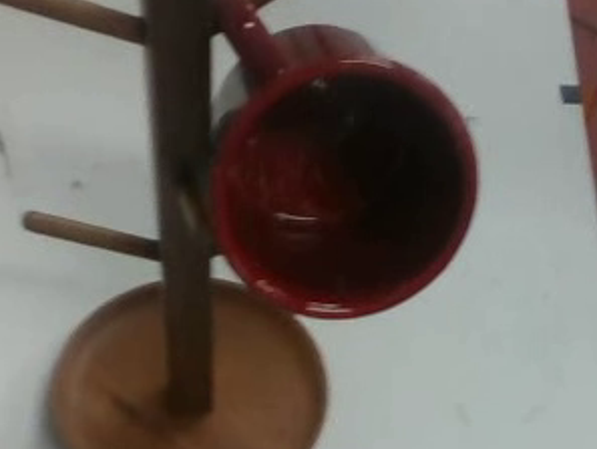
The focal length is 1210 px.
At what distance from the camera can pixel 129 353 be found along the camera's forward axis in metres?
0.668

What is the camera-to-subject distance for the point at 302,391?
0.653 metres

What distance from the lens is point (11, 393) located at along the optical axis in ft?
2.174

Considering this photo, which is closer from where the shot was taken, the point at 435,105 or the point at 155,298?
the point at 435,105

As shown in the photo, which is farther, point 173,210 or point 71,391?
point 71,391

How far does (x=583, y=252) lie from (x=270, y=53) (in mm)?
363

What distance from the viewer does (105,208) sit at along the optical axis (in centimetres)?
75.0

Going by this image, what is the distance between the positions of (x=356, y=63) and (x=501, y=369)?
0.307m

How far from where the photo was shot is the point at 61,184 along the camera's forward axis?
76.1cm

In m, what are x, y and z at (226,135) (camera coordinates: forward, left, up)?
(0.437, 0.026, 0.031)

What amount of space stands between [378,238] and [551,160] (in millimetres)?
309

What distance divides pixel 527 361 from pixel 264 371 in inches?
6.03

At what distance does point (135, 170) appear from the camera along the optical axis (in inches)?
30.35

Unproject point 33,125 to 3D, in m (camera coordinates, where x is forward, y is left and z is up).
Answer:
(0.790, 0.168, 0.062)

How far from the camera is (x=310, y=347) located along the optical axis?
66.0cm

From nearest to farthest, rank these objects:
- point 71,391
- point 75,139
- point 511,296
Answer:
1. point 71,391
2. point 511,296
3. point 75,139

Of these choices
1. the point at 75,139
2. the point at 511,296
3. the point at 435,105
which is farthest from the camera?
the point at 75,139

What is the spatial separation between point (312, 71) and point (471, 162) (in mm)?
68

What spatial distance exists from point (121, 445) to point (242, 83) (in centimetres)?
24.9

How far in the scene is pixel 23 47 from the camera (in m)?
0.835

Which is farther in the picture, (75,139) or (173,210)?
(75,139)

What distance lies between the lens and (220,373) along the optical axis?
65.8 cm

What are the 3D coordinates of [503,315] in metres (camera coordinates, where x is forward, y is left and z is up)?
(0.709, -0.121, -0.053)
